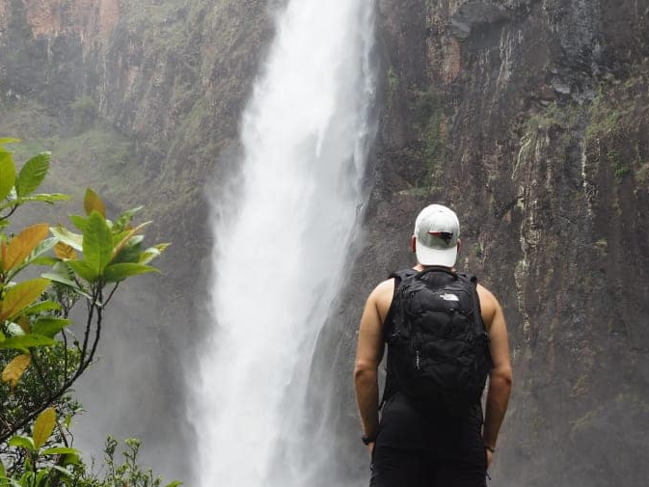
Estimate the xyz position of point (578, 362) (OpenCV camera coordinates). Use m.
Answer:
(4.31, 2.01, 13.88)

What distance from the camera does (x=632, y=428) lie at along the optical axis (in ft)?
42.0

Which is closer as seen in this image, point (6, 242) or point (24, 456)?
point (6, 242)

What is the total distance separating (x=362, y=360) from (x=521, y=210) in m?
12.7

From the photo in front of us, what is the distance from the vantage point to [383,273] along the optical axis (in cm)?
1750

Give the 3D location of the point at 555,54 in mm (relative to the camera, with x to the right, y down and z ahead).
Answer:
(4418, -3588, 15885)

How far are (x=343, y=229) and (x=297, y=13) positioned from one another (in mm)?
7184

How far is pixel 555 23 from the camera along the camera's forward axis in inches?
631

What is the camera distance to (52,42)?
3363cm

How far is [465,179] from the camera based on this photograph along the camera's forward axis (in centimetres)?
1713

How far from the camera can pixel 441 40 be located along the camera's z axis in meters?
18.7

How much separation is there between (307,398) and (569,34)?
360 inches

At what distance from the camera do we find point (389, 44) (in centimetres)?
1977

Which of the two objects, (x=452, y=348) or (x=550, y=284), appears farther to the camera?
(x=550, y=284)

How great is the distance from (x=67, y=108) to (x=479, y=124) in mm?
20300

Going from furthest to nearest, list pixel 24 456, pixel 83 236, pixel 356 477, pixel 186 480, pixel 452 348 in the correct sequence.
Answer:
pixel 186 480
pixel 356 477
pixel 24 456
pixel 452 348
pixel 83 236

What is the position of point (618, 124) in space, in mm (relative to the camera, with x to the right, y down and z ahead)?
(4992, -2003, 14043)

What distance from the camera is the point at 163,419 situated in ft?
71.6

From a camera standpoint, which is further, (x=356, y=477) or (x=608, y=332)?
(x=356, y=477)

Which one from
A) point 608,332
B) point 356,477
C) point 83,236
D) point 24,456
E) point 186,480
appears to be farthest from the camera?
point 186,480

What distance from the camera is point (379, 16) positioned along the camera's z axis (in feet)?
66.3

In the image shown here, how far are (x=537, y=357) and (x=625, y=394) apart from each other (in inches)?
71.2

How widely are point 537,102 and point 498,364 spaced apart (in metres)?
13.5
